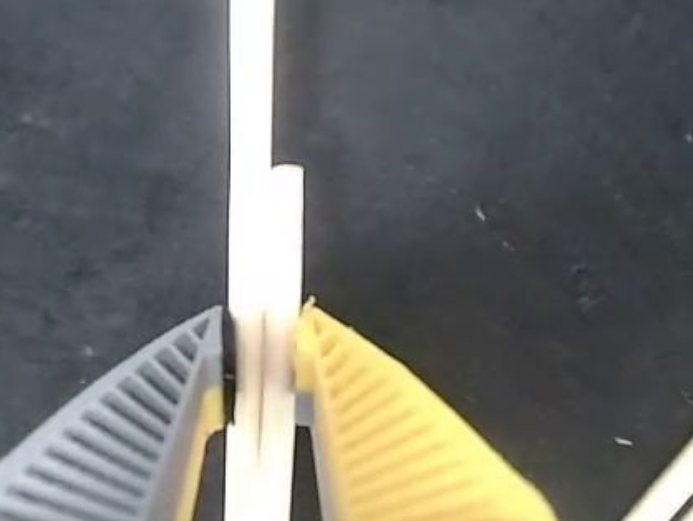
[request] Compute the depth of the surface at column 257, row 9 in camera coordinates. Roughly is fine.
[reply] 11cm
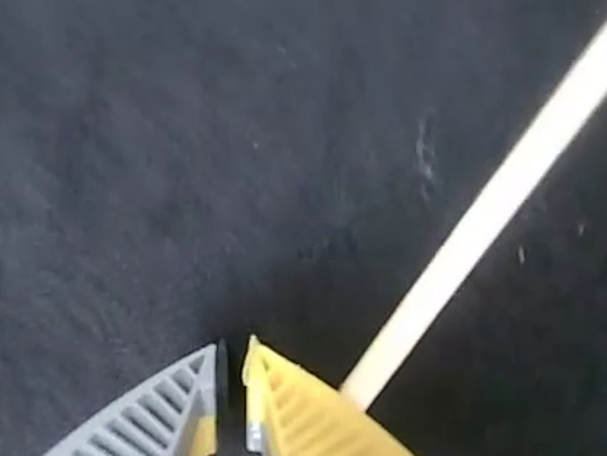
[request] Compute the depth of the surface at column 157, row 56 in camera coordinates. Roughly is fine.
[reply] 13cm
